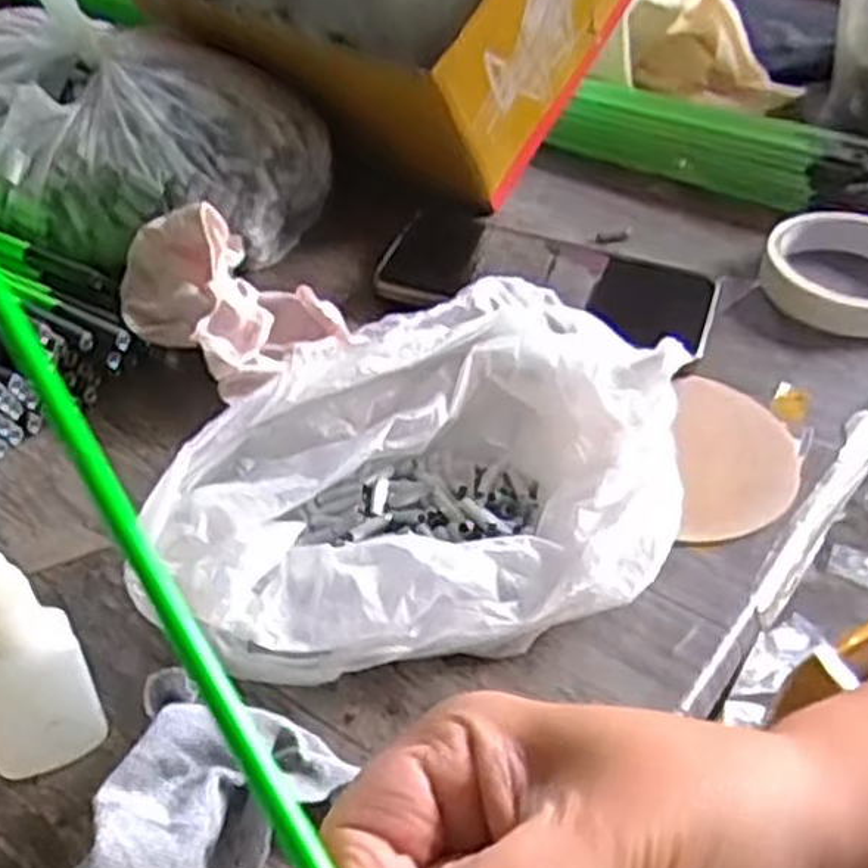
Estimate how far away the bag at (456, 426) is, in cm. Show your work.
Edges: (161, 556), (684, 352)
True size ≈ 20.8 cm
Size in pixels = √((684 − 161)² + (556 − 352)²) = 561 px
Focal length ≈ 1030 px
Distance = focal length × true size / size in pixels = 1030 × 20.8 / 561 = 38.2 cm
